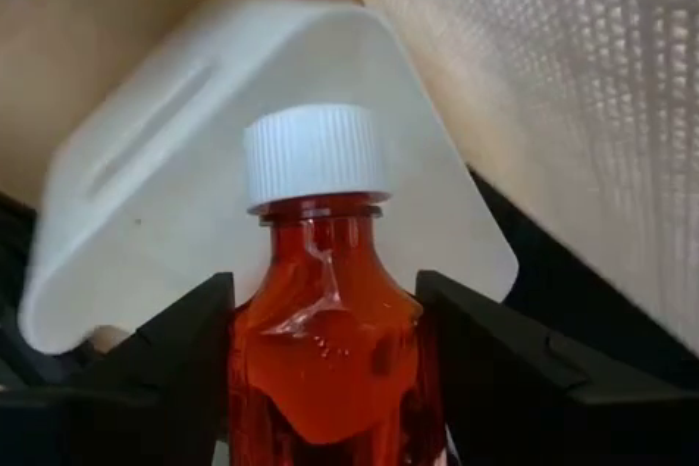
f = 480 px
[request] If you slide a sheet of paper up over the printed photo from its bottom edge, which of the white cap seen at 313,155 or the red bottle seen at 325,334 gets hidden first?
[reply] The red bottle
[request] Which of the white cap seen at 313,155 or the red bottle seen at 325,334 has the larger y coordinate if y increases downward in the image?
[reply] The red bottle
